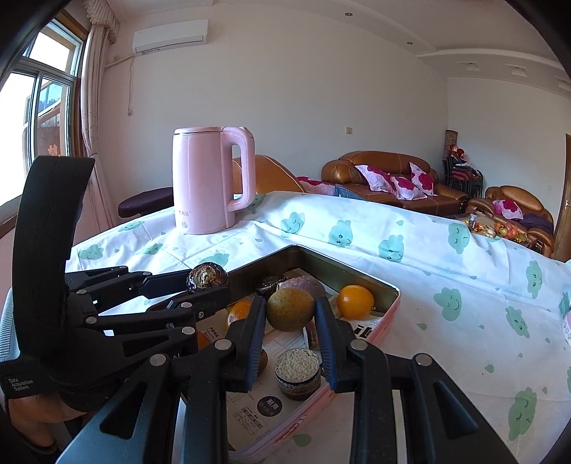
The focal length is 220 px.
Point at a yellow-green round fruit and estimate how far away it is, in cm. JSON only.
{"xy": [290, 309], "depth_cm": 11.2}
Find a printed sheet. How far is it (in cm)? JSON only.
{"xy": [264, 407], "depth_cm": 13.3}
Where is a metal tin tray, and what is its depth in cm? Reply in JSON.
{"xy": [357, 275], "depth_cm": 22.7}
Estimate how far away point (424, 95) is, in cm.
253.4
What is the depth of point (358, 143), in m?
2.515
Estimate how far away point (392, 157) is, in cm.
252.9
